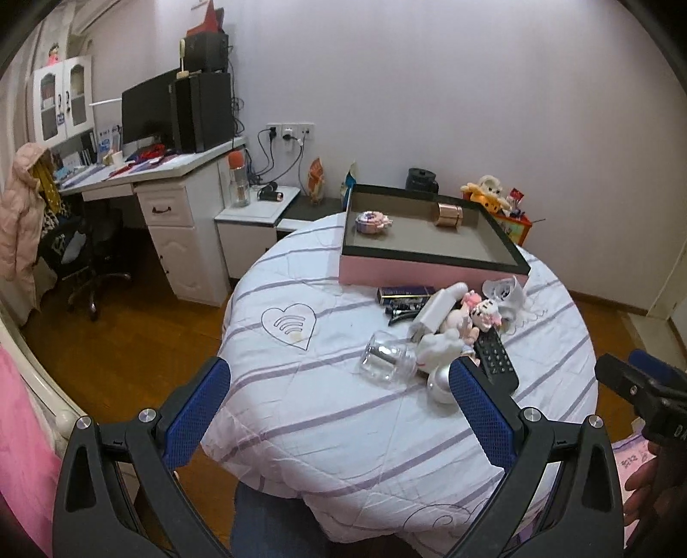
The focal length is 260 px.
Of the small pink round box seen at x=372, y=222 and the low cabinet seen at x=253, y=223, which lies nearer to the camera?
the small pink round box
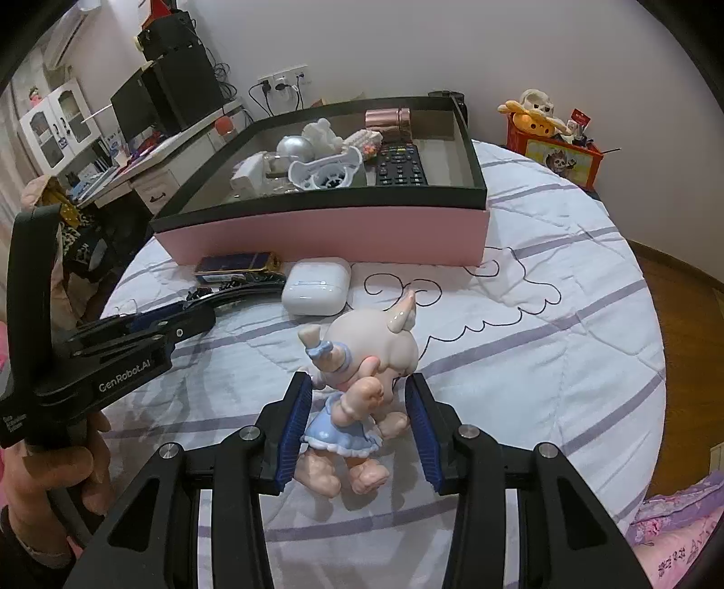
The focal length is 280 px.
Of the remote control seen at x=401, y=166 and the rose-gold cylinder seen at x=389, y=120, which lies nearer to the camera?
the remote control
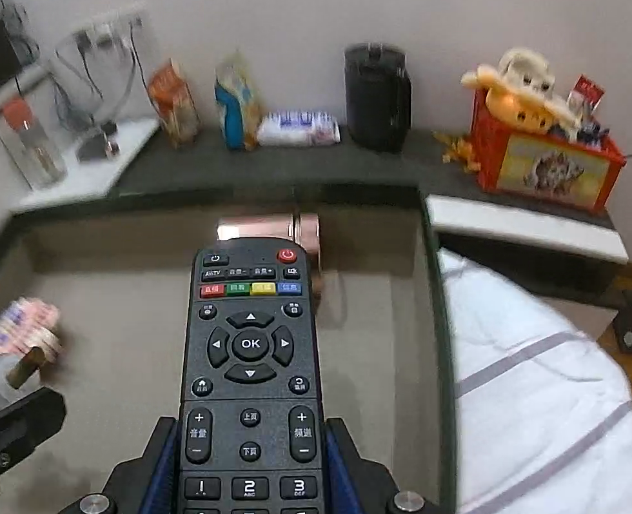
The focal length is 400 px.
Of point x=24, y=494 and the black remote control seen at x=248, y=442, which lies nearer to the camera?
the black remote control seen at x=248, y=442
